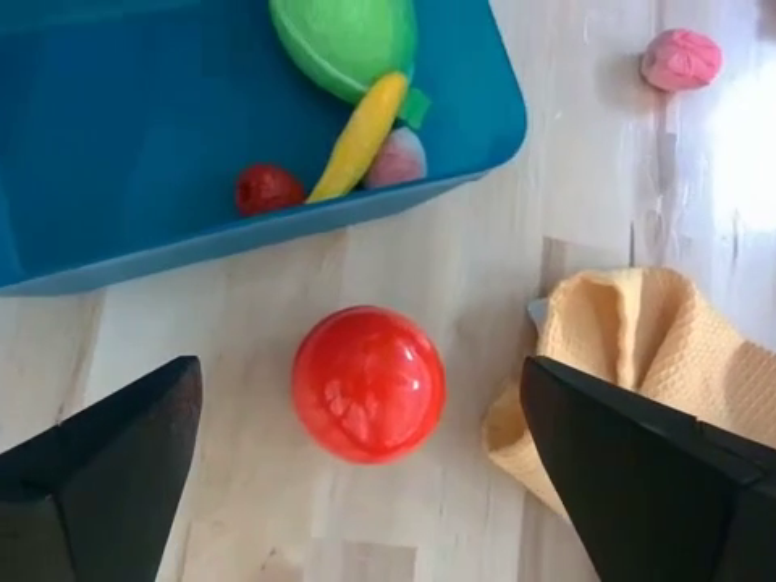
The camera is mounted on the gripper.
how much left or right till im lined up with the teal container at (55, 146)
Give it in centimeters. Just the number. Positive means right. -12
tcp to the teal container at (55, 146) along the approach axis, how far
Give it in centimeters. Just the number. 11
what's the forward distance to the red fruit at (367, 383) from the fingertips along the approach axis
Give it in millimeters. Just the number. 55
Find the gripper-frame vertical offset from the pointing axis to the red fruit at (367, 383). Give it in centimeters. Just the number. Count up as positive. -3
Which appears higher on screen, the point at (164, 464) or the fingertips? the fingertips
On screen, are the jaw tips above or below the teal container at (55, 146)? below
